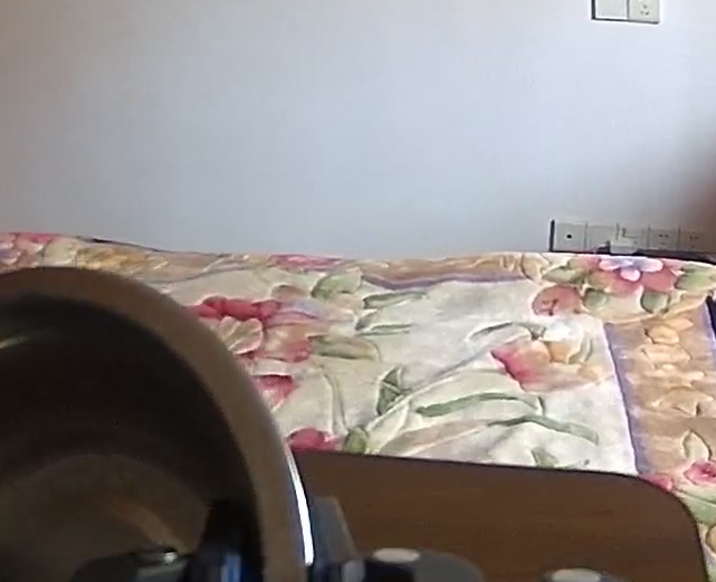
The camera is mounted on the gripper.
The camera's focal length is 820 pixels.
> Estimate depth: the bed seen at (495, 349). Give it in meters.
1.15 metres
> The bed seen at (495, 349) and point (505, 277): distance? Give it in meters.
0.26 metres
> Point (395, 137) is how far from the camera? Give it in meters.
2.13 metres
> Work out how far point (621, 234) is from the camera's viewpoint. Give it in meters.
2.12 metres
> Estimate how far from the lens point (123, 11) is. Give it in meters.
2.11 metres
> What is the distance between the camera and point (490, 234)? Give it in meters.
2.19 metres
